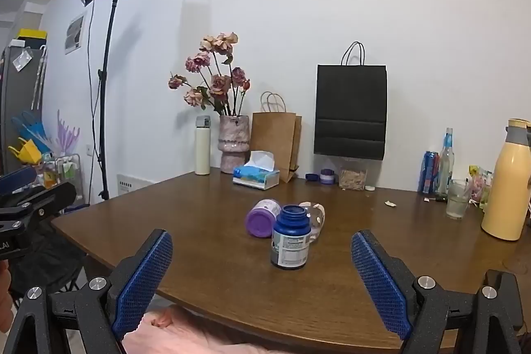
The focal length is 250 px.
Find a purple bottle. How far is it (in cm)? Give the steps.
Pixel: (260, 219)
Edges: (254, 235), (268, 199)
Span in pixels = √((268 − 254)² + (235 − 199)²) = 39 px
True span ≈ 8.2 cm
Depth = focal length × true span ÷ span in pixels = 250 × 8.2 ÷ 39 = 52.6 cm
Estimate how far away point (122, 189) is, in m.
1.474
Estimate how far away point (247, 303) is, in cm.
30.2
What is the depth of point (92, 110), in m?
1.502
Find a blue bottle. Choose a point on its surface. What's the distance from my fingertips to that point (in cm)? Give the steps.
Where the fingertips would meet: at (263, 229), depth ≈ 12.9 cm
Blue bottle: at (291, 231), depth ≈ 37.7 cm
Forward = object depth − fingertip depth = 37.7 − 12.9 = 24.8 cm
Right of the fingertips ≈ 4.6 cm
Down from the fingertips ≈ 7.2 cm
Distance = √(forward² + right² + down²) = √(24.8² + 4.6² + 7.2²) = 26.2 cm
